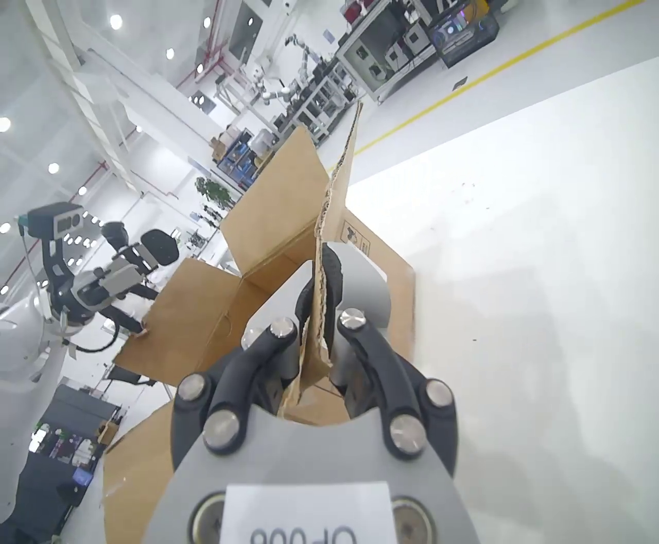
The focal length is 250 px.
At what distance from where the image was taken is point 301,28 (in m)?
4.146

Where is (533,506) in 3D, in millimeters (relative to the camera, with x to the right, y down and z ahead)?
(153, 172, 151)

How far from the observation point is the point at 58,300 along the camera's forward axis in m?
0.297

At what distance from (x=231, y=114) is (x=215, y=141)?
1555 millimetres

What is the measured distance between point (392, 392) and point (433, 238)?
0.358m

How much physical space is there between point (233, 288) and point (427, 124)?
2294 mm

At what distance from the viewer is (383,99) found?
3.447 metres

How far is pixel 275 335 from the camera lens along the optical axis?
8.2cm

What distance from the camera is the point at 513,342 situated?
0.221 m

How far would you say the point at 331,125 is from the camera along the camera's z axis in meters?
4.920

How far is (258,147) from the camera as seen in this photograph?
4.702m

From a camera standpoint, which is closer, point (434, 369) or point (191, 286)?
point (434, 369)

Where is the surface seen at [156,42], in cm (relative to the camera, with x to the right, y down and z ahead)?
(-278.4, -381.2, 394.5)

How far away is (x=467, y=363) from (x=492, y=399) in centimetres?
3.8

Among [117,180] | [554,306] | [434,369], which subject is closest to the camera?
[554,306]

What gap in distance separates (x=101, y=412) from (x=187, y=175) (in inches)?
188.78

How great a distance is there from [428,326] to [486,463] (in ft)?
0.469

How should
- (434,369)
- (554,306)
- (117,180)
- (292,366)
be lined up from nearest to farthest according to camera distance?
(292,366) < (554,306) < (434,369) < (117,180)

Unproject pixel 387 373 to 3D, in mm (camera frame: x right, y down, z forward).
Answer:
(19, 30, 67)

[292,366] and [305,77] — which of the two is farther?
[305,77]

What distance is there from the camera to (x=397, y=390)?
63mm

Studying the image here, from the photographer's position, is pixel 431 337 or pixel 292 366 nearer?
pixel 292 366

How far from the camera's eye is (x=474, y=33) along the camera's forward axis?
77.45 inches
